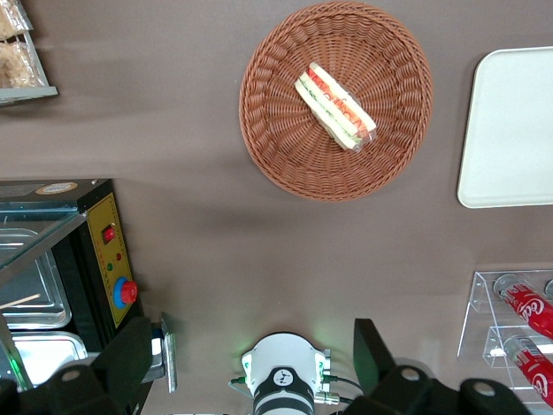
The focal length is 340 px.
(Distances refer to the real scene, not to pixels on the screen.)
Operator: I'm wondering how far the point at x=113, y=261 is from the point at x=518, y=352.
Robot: roughly 76.2 centimetres
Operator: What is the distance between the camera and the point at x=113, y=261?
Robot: roughly 61.6 centimetres
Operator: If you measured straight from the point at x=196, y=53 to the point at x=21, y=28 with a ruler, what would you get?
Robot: roughly 25.2 centimetres
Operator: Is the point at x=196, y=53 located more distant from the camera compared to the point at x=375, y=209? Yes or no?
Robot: no
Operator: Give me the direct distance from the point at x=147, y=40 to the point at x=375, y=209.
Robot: roughly 48.2 centimetres
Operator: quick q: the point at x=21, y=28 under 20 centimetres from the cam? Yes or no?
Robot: no
